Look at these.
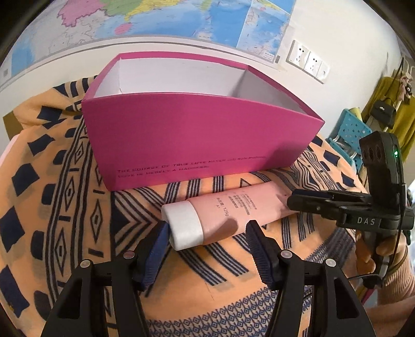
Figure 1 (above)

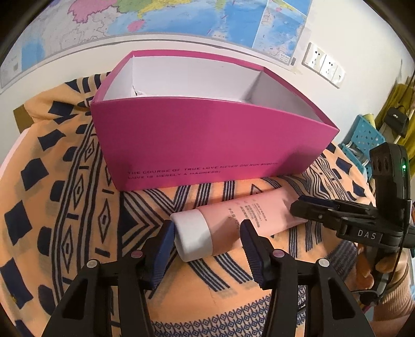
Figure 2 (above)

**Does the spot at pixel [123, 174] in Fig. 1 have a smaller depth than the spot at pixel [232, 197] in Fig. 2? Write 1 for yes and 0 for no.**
1

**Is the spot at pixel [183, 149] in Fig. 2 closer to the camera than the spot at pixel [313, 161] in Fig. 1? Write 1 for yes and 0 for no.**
1

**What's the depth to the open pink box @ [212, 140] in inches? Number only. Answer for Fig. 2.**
5.1

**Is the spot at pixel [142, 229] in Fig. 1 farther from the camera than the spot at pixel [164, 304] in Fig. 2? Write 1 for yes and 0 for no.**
1

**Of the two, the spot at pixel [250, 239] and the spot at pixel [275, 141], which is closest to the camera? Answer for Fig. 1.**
spot at pixel [250, 239]

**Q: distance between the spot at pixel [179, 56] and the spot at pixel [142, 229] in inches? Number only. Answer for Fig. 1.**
12.2

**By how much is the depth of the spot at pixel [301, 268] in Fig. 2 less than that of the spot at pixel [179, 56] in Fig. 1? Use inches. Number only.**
6.8

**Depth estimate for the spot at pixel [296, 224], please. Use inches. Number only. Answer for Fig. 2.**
6.5

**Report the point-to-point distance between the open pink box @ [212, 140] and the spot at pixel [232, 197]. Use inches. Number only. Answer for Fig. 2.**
3.1

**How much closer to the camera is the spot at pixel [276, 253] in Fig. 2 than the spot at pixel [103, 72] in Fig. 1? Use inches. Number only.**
1.8

